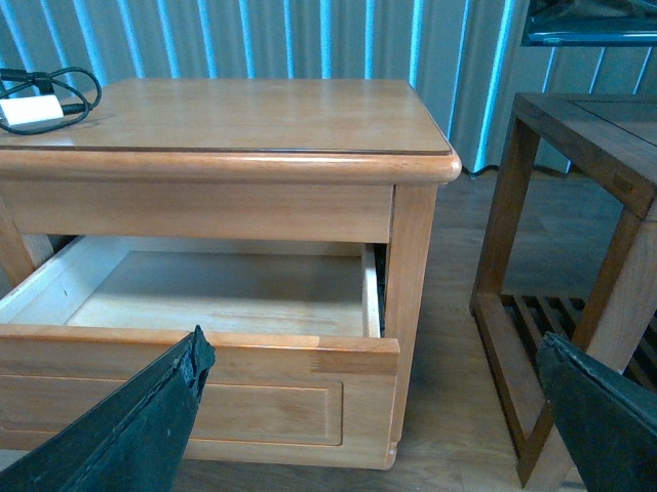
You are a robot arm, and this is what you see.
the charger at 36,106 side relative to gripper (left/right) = left
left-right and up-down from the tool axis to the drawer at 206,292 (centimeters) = 16.0 to the left, 22.6 down
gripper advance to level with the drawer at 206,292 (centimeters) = 33.3
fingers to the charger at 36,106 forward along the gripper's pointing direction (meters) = 0.319
